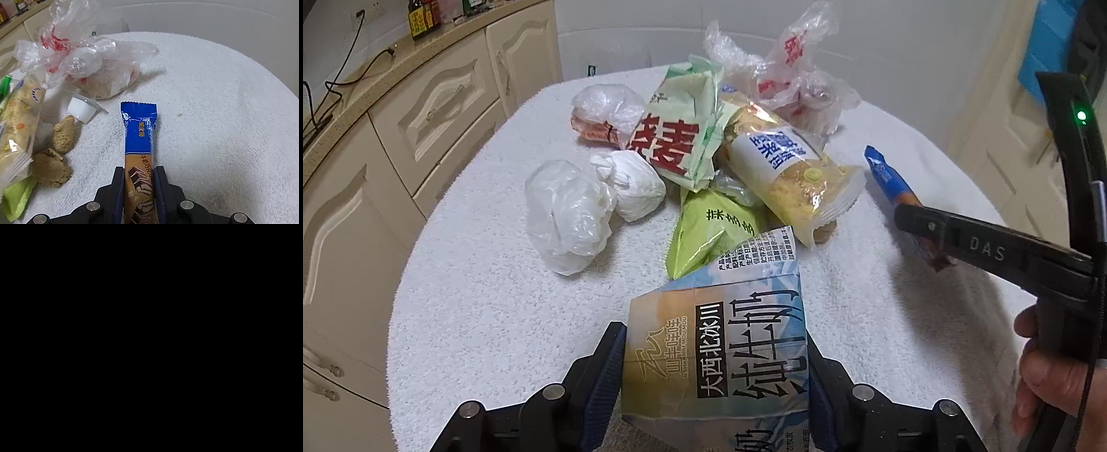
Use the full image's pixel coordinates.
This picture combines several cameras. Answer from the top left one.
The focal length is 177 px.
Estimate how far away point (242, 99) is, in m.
0.158
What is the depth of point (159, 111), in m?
0.167
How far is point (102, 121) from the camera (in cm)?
17.1
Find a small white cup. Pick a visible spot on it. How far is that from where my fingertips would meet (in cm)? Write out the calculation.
Where the fingertips would meet: pixel (138, 175), depth ~ 12.9 cm
Small white cup: pixel (82, 110), depth ~ 16.8 cm
Forward = object depth - fingertip depth = 16.8 - 12.9 = 3.9 cm
Right of the fingertips ~ -5.5 cm
Down from the fingertips ~ -5.2 cm
Total distance = sqrt(forward**2 + right**2 + down**2) = sqrt(3.9**2 + (-5.5)**2 + (-5.2)**2) = 8.5 cm
